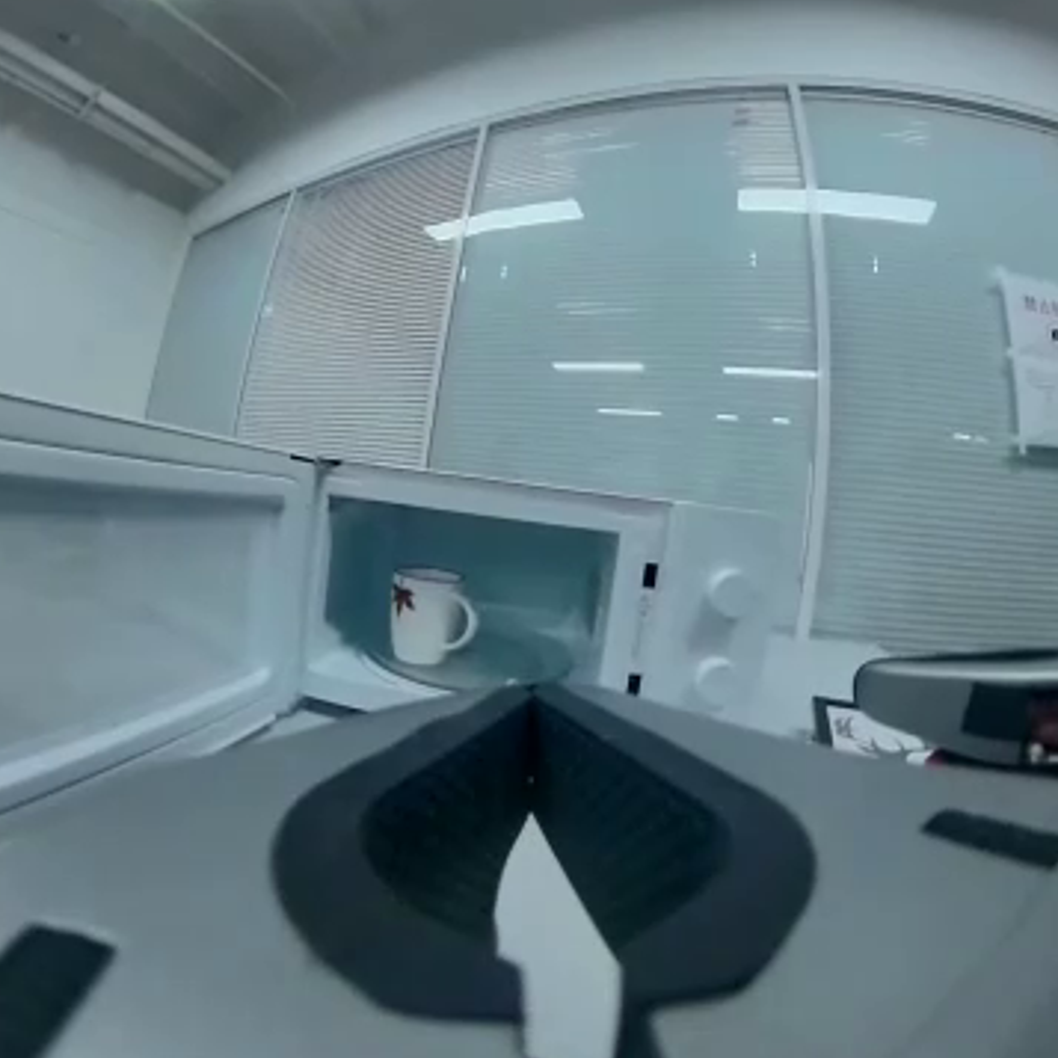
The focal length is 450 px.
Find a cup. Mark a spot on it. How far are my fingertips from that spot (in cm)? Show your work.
Where the fingertips would meet: at (554, 677), depth ≈ 11.0 cm
Cup: at (425, 597), depth ≈ 43.7 cm
Forward = object depth - fingertip depth = 43.7 - 11.0 = 32.7 cm
Right of the fingertips ≈ -10.7 cm
Down from the fingertips ≈ 7.4 cm
Straight-line distance = √(forward² + right² + down²) = √(32.7² + (-10.7)² + 7.4²) = 35.2 cm
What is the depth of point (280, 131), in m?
2.109
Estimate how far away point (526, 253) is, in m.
1.323
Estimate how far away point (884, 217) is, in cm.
92.0
